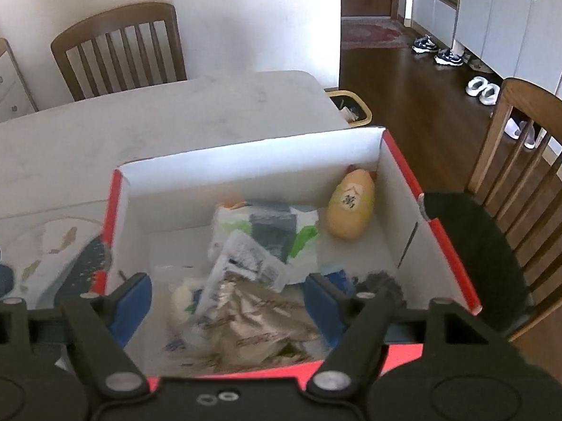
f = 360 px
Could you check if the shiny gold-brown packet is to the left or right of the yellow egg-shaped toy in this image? Left
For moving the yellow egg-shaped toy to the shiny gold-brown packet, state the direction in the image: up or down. Down
